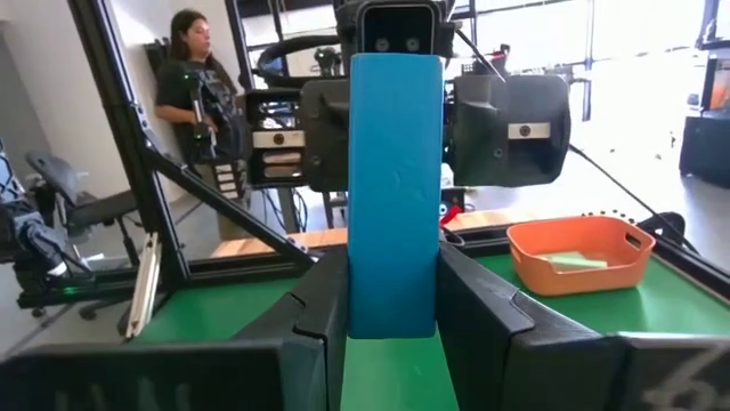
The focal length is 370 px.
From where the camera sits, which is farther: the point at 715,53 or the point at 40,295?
the point at 715,53

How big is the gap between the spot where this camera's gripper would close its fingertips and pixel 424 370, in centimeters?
30.8

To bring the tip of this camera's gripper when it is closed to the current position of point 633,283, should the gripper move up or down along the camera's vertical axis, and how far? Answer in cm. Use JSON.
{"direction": "down", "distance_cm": 7.9}

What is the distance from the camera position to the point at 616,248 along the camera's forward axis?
492 mm

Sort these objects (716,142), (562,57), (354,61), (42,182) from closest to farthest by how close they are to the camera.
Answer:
(354,61)
(42,182)
(716,142)
(562,57)

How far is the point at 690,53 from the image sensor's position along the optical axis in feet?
10.39

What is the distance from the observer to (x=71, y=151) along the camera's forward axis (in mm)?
3116

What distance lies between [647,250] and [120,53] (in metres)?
0.70

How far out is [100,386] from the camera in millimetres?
35

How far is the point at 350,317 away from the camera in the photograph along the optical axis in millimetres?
98

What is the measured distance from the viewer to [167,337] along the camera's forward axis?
0.48 meters

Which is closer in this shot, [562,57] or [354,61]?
[354,61]

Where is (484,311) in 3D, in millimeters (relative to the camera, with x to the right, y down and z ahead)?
(23, 20, 68)

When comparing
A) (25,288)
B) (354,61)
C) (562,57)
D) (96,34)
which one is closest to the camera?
(354,61)

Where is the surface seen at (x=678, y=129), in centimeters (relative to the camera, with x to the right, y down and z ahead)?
(279.2, -63.7, 323.6)

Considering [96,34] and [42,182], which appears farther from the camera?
[42,182]

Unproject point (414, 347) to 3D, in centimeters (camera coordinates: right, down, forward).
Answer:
(5.8, 16.0, 40.6)

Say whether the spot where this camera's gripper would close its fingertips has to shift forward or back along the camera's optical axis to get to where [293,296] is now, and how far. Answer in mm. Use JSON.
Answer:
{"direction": "back", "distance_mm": 36}

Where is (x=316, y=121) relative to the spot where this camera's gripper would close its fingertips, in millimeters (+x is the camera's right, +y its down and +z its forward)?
(-36, -63, 98)

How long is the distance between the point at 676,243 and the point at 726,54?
11.795ft

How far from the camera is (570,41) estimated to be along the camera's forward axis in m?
3.58

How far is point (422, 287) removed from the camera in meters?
0.10

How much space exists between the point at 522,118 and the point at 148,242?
551mm

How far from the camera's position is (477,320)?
0.233 ft

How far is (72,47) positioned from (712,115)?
16.083 ft

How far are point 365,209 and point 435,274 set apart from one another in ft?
0.08
